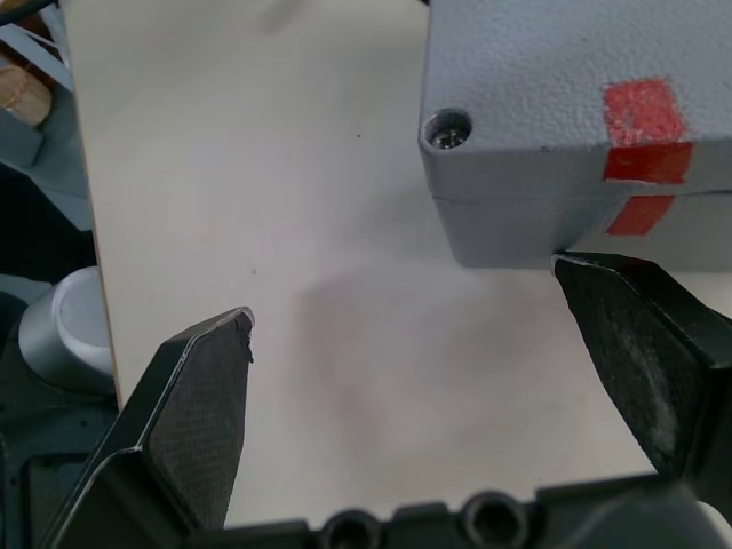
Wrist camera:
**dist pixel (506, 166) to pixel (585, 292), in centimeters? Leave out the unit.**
3.8

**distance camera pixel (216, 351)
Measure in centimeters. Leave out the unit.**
8.4

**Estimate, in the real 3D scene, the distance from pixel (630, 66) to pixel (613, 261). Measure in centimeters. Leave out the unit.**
3.5

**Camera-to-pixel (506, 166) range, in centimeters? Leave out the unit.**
6.9

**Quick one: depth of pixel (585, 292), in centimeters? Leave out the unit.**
9.1

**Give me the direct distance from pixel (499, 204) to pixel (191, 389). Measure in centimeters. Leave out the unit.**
6.1

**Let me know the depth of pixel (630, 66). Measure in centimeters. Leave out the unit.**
6.4

